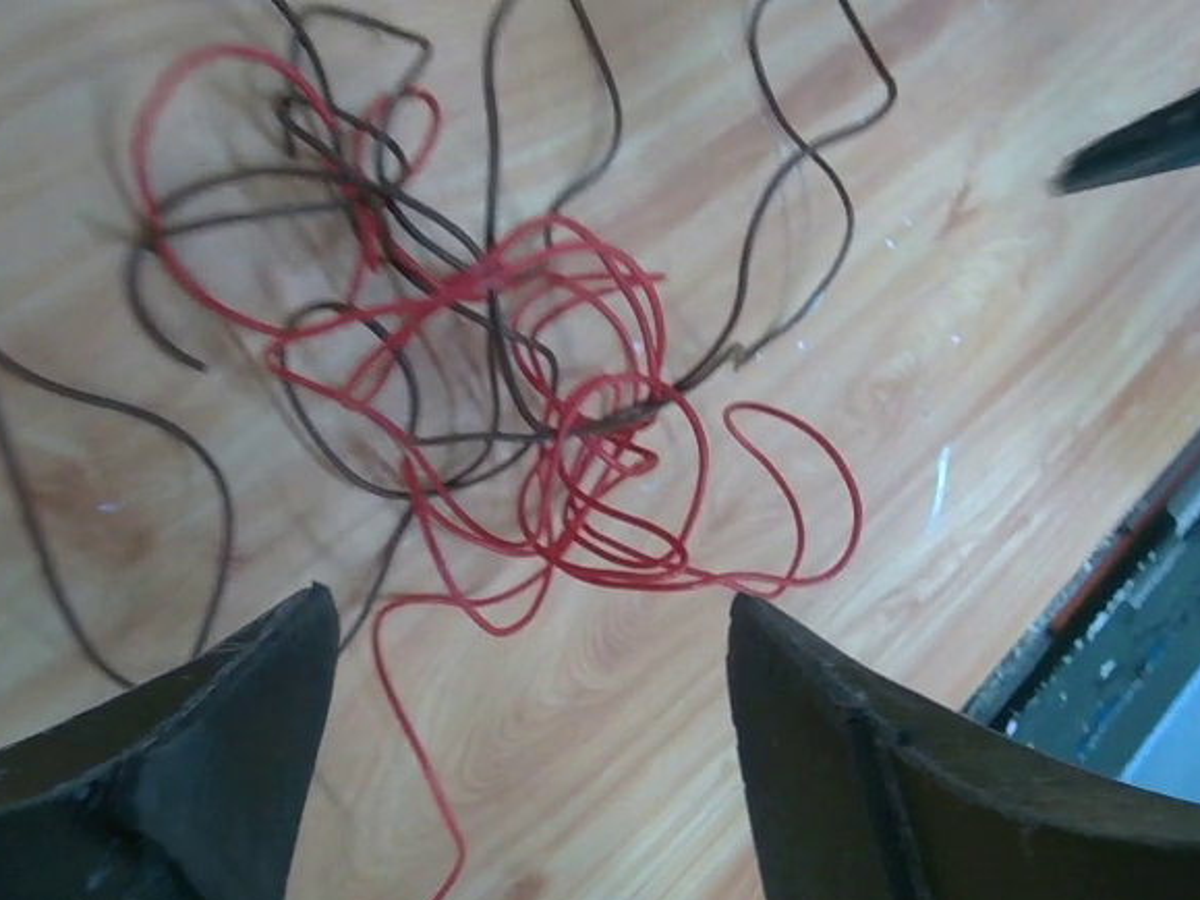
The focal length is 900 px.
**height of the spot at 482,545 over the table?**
0.0 in

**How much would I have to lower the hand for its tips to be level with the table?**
2.8 in

